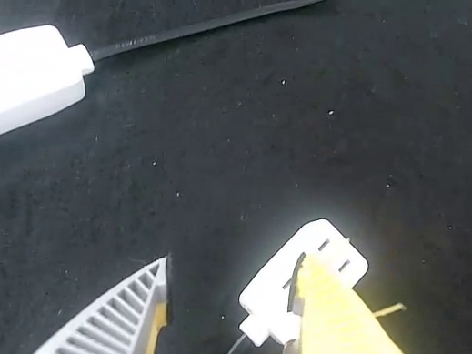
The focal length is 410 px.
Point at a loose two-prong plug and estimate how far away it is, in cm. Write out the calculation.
Position in the image: (12, 76)
Edge pixels: (7, 131), (15, 31)
Size in pixels = sqrt((15 - 7)^2 + (131 - 31)^2) = 100 px
Physical size ≈ 4.1 cm
Distance = focal length * physical size / size in pixels = 410 * 4.1 / 100 = 16.8 cm
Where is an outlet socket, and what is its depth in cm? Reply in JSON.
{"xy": [275, 276], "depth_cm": 16.7}
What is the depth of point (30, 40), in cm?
17.2
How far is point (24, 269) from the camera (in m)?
0.17
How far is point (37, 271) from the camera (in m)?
0.17
